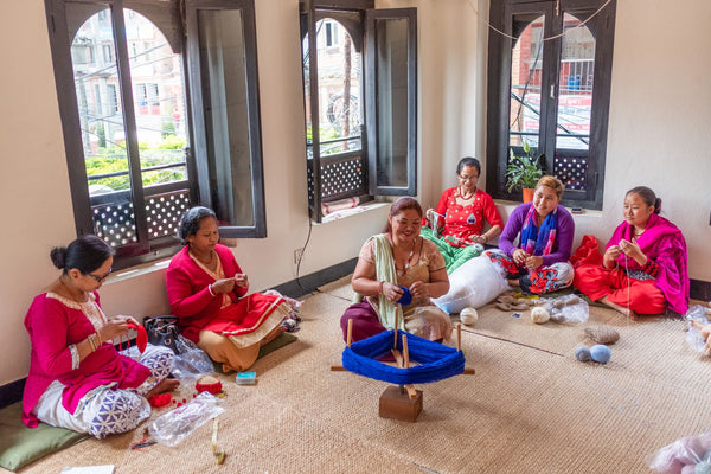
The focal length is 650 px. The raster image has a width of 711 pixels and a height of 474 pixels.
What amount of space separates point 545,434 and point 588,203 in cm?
265

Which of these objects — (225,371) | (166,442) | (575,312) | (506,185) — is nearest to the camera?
(166,442)

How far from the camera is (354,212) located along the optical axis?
5266mm

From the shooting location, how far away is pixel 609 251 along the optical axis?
4473 millimetres

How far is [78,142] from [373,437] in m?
2.13

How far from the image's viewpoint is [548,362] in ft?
12.1

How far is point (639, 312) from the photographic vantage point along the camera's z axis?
4.34 metres

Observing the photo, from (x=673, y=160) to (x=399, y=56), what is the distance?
219 centimetres

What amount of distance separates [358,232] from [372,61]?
138cm

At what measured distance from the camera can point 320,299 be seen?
479 centimetres

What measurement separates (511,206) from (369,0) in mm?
2011

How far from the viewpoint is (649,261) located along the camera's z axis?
173 inches

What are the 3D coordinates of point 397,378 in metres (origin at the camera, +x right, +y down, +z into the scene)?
(0.19, 0.62, 2.88)

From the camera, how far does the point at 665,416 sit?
3.09m

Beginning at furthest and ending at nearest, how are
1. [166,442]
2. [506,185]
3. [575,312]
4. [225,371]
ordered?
[506,185] > [575,312] > [225,371] > [166,442]

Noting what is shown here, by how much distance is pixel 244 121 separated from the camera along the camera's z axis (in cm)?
423

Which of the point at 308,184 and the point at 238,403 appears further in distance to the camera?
the point at 308,184

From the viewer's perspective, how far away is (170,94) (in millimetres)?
4043

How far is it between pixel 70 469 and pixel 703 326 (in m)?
3.53

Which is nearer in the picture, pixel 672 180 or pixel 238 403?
pixel 238 403

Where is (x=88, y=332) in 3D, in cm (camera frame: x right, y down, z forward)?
(-125, 45, 307)

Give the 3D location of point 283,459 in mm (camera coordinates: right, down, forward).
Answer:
(-308, 954, 2805)

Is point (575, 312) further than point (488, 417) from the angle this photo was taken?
Yes
